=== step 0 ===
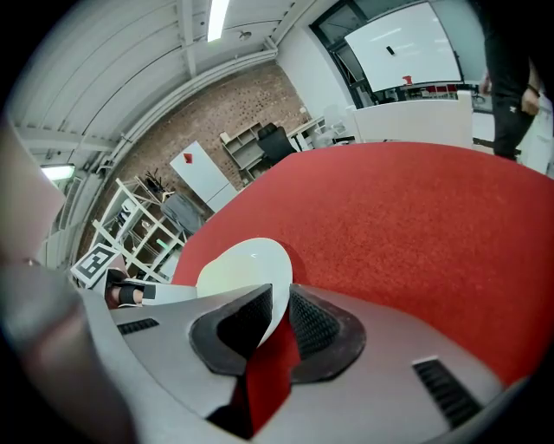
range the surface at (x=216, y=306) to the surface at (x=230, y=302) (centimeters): 0.9
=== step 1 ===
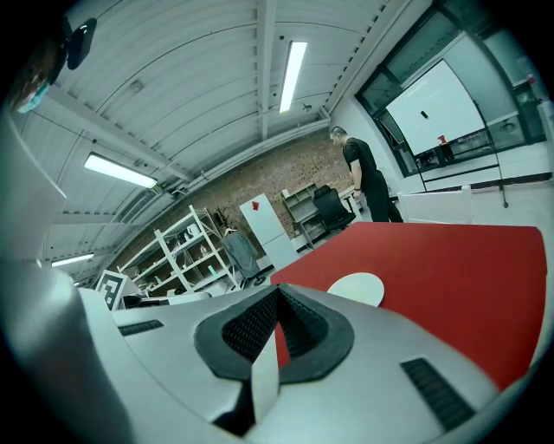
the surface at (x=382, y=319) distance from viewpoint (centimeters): 4.9
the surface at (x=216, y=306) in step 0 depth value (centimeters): 6.6
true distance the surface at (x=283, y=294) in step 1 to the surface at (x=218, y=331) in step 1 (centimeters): 5.6
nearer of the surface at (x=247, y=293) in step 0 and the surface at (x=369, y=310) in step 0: surface at (x=369, y=310) in step 0
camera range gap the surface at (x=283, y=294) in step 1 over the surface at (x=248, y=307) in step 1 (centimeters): 2.5
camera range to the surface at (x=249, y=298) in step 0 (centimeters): 7.9
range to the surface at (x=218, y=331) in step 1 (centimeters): 4.6
